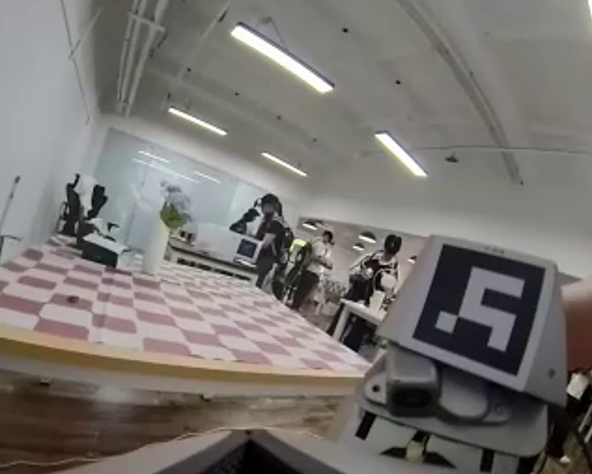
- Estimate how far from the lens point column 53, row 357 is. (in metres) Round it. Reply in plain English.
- From the lens, point column 53, row 357 is about 0.3 metres away.
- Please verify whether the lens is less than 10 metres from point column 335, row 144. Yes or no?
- Yes
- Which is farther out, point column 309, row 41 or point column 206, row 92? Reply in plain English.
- Measured from the camera, the farther of point column 309, row 41 and point column 206, row 92 is point column 206, row 92.
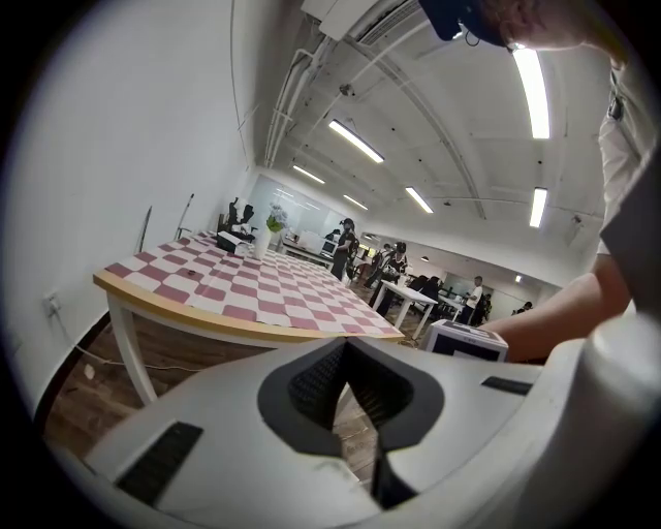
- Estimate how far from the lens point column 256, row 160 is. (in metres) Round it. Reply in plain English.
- From the lens, point column 256, row 160 is about 3.3 metres away.
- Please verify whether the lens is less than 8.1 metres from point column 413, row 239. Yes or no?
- Yes
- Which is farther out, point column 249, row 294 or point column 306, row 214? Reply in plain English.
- Measured from the camera, the farther of point column 249, row 294 and point column 306, row 214 is point column 306, row 214.
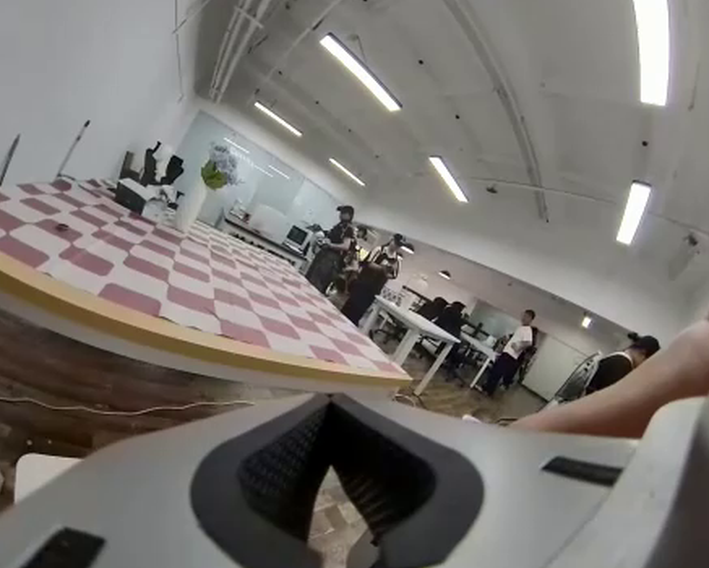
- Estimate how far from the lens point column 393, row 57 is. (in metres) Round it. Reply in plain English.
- From the lens, point column 393, row 57 is about 2.1 metres away.
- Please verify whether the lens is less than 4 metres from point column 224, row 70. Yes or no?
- Yes
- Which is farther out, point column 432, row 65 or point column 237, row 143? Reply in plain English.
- Measured from the camera, the farther of point column 432, row 65 and point column 237, row 143 is point column 237, row 143.
